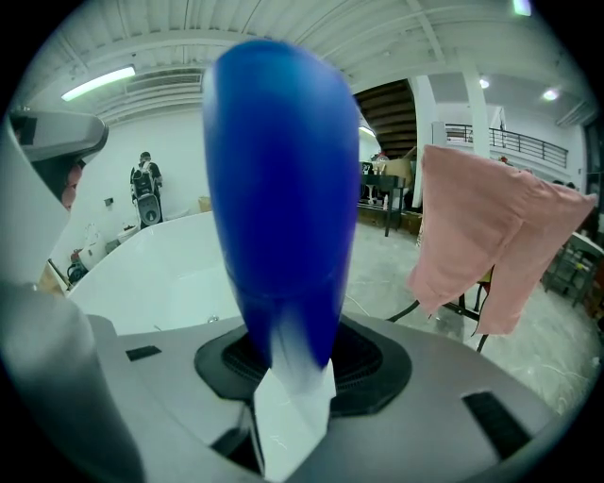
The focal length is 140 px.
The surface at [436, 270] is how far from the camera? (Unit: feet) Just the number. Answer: 1.3
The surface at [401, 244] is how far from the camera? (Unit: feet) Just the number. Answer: 5.3
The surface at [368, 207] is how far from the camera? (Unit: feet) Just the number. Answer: 7.2
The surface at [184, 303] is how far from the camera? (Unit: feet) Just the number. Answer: 2.3
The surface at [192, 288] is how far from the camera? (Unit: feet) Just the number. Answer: 2.7
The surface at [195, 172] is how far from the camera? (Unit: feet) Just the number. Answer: 7.6
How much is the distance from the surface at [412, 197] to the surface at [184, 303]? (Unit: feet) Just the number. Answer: 10.6
